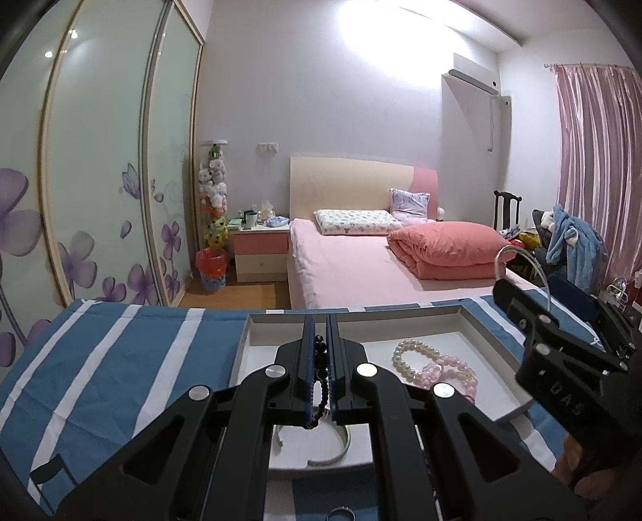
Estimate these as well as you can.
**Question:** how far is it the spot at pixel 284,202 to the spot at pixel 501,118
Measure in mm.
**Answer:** Approximately 2950 mm.

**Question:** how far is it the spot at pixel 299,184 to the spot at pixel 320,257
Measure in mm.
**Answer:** Approximately 909 mm.

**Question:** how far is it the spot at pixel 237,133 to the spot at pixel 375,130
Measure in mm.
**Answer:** Approximately 1252 mm.

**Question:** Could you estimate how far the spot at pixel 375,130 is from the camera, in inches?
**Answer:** I'd say 80.4 in.

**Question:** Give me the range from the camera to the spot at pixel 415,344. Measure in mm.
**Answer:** The depth is 300 mm.

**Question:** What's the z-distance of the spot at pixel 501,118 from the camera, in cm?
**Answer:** Estimated at 213.4 cm.

